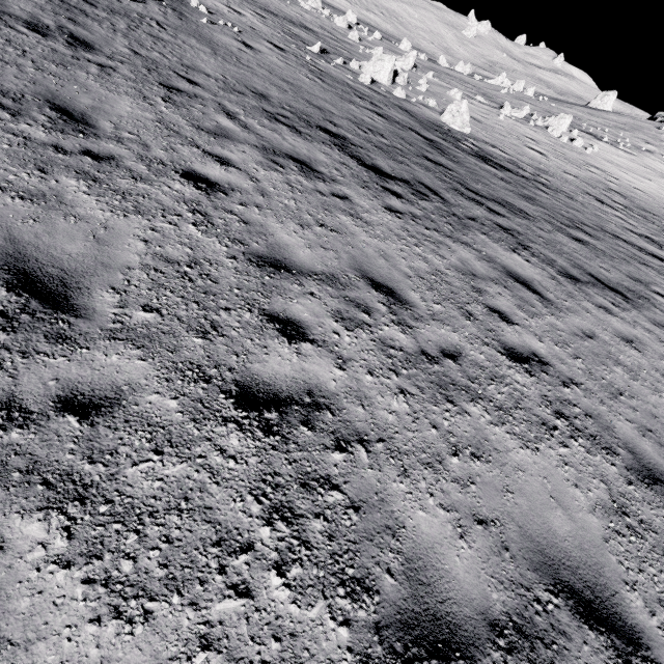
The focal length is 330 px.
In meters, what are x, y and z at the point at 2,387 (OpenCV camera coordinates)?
(-2.43, 0.41, 2.45)

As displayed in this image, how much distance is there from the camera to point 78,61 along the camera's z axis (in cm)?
677

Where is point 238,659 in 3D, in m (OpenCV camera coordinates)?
(-0.55, 1.92, 1.95)

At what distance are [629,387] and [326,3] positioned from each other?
68.1 m

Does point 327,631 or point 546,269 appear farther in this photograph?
point 546,269

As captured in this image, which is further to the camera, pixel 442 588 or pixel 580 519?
pixel 580 519

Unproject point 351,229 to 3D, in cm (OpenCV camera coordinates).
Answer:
(35, -187, 608)

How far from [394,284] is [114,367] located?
156 inches

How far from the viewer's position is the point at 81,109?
18.2ft

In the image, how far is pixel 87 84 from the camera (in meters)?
6.23

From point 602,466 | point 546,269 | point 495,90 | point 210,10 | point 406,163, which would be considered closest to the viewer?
point 602,466

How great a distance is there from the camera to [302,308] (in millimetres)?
4184

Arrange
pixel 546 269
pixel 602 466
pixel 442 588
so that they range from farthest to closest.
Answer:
pixel 546 269 > pixel 602 466 > pixel 442 588

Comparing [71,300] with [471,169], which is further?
[471,169]

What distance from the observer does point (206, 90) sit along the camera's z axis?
830cm

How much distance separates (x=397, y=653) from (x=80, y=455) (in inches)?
101

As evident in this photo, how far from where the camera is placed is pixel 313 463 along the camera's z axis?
290 centimetres

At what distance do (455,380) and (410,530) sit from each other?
2.07 m

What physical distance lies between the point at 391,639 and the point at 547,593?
1577 mm

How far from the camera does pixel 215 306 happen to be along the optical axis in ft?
12.1

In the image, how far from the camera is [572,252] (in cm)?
1030

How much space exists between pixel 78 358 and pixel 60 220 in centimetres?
199

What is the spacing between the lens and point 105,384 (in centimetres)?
273
